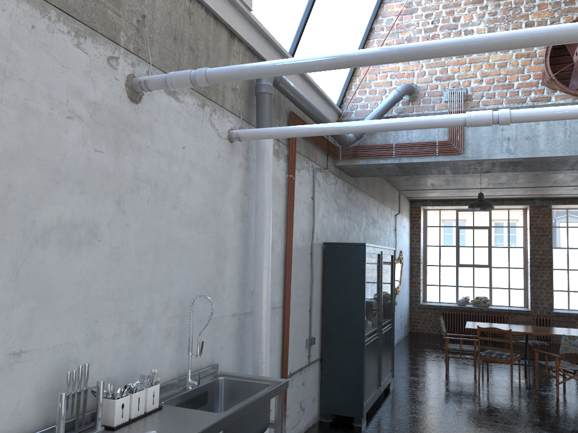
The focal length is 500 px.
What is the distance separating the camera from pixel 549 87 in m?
6.35

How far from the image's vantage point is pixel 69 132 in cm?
259

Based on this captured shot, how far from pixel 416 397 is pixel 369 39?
542cm

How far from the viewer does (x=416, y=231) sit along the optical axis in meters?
14.9

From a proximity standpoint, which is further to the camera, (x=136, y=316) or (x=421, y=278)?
(x=421, y=278)

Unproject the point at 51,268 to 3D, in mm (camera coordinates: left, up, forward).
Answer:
(1178, -256, 2478)

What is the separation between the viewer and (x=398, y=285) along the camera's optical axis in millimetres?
12487

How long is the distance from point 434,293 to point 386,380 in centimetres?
796

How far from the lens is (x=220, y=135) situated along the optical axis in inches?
161

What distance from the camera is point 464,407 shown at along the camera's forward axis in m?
7.18

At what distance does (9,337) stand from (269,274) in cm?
232

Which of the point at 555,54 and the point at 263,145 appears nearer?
the point at 263,145

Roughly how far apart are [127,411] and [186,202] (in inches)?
57.9

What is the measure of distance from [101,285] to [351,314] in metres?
4.15

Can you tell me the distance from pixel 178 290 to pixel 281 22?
3.08 m

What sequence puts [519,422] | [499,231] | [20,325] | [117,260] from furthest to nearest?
[499,231], [519,422], [117,260], [20,325]

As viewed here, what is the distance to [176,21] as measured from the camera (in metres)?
3.51

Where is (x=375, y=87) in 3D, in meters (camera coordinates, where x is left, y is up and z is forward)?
(-1.25, 1.86, 7.21)

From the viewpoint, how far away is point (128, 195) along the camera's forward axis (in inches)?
119

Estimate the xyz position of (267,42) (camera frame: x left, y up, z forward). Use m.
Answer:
(0.21, 1.72, 4.92)

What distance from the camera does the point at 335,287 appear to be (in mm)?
6515

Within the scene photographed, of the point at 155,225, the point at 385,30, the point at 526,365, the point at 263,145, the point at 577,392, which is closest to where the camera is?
the point at 155,225

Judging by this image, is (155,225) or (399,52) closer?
(399,52)
